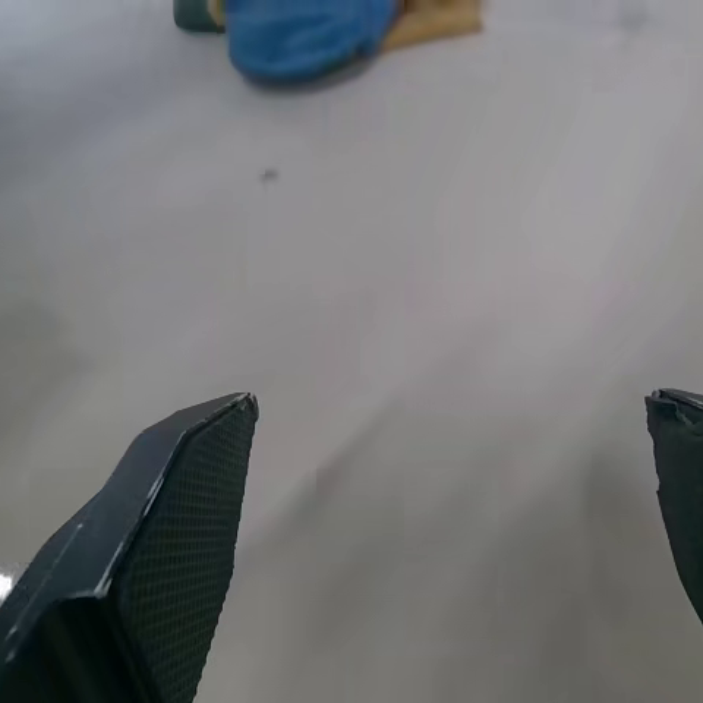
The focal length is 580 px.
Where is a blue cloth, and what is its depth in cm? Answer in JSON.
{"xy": [281, 40], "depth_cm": 32.1}
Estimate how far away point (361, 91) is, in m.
0.298
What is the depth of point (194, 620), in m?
0.070
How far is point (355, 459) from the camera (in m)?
0.155
